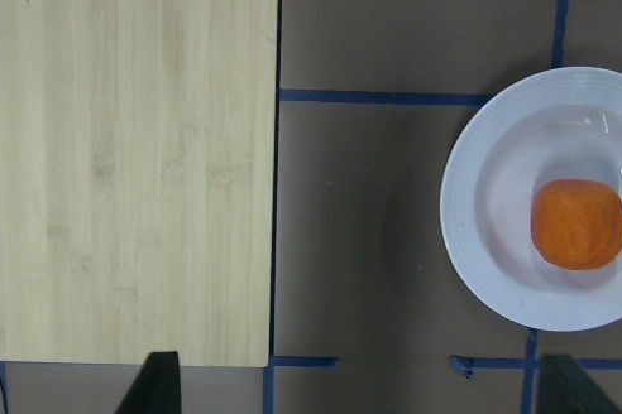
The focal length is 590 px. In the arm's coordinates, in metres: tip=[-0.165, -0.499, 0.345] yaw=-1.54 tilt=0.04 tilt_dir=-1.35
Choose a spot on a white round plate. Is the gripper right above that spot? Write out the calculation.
White round plate: at (570, 123)
Spot straight below the gripper: (310, 186)
Gap right in the picture ≈ 0.221 m
Gap up in the picture ≈ 0.051 m
Picture right, in the arm's axes = (cos(yaw), sin(yaw)) = (cos(-1.54), sin(-1.54)) = (0.031, -1.000)
Picture up, in the arm's axes = (-sin(yaw), cos(yaw)) = (1.000, 0.031)
Move = gap right × picture right + gap up × picture up = 0.221 × (0.031, -1.000) + 0.051 × (1.000, 0.031) = (0.058, -0.219) m
Goal = tip + move = (-0.165, -0.499) + (0.058, -0.219) = (-0.107, -0.718) m
Distance to move = √(0.058² + (-0.219)²) = 0.227 m
Lined up (within 0.02 m)? 0.227 ≥ 0.02, so no
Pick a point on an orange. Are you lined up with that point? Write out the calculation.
Orange: at (578, 215)
Spot straight below the gripper: (310, 186)
Gap right in the picture ≈ 0.207 m
Gap up in the picture ≈ -0.018 m
Picture right, in the arm's axes = (cos(yaw), sin(yaw)) = (cos(-1.54), sin(-1.54)) = (0.031, -1.000)
Picture up, in the arm's axes = (-sin(yaw), cos(yaw)) = (1.000, 0.031)
Move = gap right × picture right + gap up × picture up = 0.207 × (0.031, -1.000) + (-0.018) × (1.000, 0.031) = (-0.012, -0.208) m
Goal = tip + move = (-0.165, -0.499) + (-0.012, -0.208) = (-0.177, -0.707) m
Distance to move = √((-0.012)² + (-0.208)²) = 0.208 m
Lined up (within 0.02 m)? 0.208 ≥ 0.02, so no
